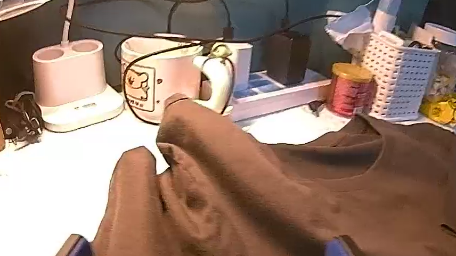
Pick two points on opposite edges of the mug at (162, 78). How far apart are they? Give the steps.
Actual size: about 12.4 cm
Edge pixels: (123, 81), (232, 74)
Apparent size = sqrt((232 - 123)^2 + (81 - 74)^2) = 109 px
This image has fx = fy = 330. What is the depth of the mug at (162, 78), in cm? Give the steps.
Distance from the camera = focal length * actual size / apparent size = 330 * 12.4 / 109 = 37.5 cm
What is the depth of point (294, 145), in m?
0.33
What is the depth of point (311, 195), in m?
0.25
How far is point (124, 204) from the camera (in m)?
0.22
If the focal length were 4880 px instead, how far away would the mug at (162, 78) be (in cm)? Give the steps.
Distance from the camera = focal length * actual size / apparent size = 4880 * 12.4 / 109 = 555.2 cm
